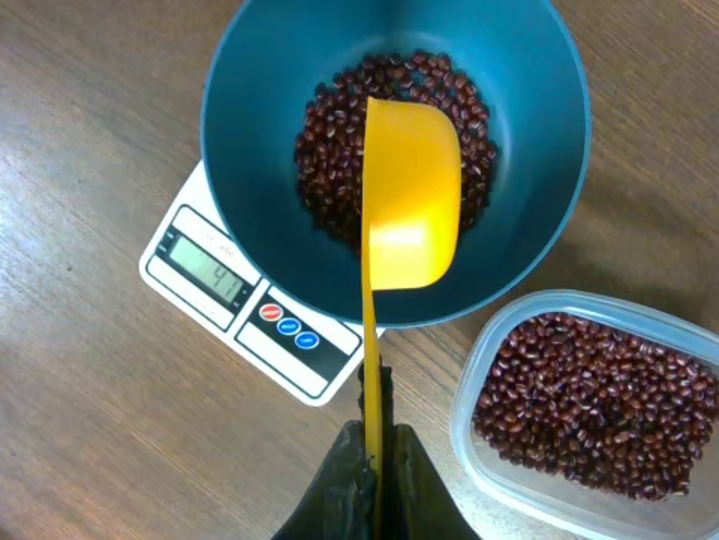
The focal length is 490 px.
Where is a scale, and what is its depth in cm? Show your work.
Position in the image: (301, 345)
Endpoints: (165, 214), (336, 389)
Size in the image = √((336 - 165)² + (389 - 214)²) = 245 px
Physical size ≈ 15.5 cm
Distance from the camera = focal length × physical size / size in the image = 490 × 15.5 / 245 = 31.0 cm
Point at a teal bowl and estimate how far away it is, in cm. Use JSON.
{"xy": [294, 39], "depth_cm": 23.8}
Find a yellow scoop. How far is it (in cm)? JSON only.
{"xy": [411, 149], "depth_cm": 13.6}
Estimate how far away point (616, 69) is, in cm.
29.4
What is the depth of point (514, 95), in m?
0.250
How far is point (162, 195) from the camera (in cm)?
32.4
